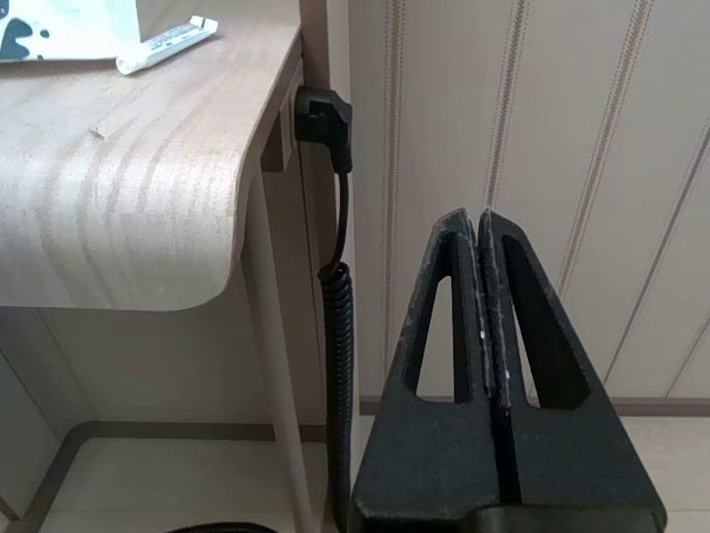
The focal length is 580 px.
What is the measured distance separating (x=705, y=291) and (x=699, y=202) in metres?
0.159

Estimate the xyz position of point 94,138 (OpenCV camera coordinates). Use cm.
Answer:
(-11.7, -5.8, 27.3)

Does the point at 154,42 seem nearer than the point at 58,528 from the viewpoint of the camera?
Yes

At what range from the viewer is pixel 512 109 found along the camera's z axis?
1.829 ft

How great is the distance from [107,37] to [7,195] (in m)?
0.122

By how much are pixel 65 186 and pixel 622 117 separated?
50.4 centimetres

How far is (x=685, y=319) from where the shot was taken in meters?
0.744

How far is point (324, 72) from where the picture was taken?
0.387 meters

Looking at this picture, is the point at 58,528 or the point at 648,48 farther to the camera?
the point at 58,528

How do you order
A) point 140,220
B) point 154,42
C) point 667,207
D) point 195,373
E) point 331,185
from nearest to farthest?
point 140,220
point 154,42
point 331,185
point 667,207
point 195,373

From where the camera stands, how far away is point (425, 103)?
1.850 feet

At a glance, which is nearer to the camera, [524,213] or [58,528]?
[524,213]

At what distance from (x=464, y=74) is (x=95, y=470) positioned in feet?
2.689

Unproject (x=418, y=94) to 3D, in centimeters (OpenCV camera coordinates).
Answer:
(6.3, -17.0, 55.8)

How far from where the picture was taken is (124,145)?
0.267 meters

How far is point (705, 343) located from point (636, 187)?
1.069ft

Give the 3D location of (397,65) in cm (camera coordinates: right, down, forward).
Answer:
(4.1, -19.1, 54.0)

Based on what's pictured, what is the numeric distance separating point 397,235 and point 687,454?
604mm

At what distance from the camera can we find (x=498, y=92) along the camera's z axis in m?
0.547

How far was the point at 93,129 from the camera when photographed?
28.1 centimetres

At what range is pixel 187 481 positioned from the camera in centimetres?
92.1

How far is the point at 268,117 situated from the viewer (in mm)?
307

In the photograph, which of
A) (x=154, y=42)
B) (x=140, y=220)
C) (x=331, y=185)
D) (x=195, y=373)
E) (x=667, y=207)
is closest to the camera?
(x=140, y=220)
